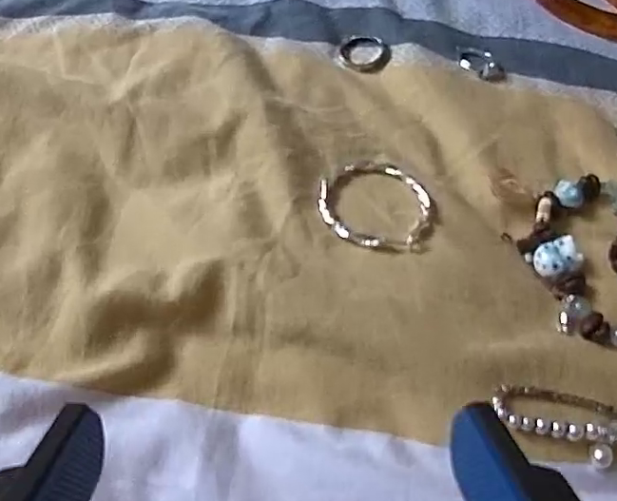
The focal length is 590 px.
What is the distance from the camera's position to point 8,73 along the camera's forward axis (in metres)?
0.224

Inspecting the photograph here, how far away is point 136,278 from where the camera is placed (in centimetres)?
18.2

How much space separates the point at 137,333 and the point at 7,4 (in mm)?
198

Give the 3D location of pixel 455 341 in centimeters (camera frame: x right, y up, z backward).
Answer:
(4.5, -2.8, -17.4)

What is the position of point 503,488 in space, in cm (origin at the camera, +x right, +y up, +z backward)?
(3.4, -4.0, -9.1)

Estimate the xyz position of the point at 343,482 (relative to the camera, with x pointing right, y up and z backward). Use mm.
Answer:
(10, -66, -157)

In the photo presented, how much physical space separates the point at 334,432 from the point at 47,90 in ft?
0.578

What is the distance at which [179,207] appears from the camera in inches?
7.81

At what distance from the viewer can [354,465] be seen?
0.160m

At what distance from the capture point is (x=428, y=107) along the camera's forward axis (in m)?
0.233

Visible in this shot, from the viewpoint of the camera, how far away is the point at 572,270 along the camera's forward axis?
0.193m

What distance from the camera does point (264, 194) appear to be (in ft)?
0.659

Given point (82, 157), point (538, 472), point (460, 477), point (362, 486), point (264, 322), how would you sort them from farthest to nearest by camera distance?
point (82, 157) > point (264, 322) > point (362, 486) > point (460, 477) > point (538, 472)

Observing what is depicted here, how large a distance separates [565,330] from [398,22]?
0.161 m

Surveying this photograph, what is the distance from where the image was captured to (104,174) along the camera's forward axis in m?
0.203

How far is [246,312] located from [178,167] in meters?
0.063

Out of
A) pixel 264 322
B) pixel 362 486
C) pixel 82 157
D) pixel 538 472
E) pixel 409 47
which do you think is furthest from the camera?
pixel 409 47

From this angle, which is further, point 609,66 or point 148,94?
point 609,66

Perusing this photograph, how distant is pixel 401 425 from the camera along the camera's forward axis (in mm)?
166

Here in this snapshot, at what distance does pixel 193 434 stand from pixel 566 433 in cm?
11.3

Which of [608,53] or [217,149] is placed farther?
[608,53]

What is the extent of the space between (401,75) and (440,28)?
43 millimetres
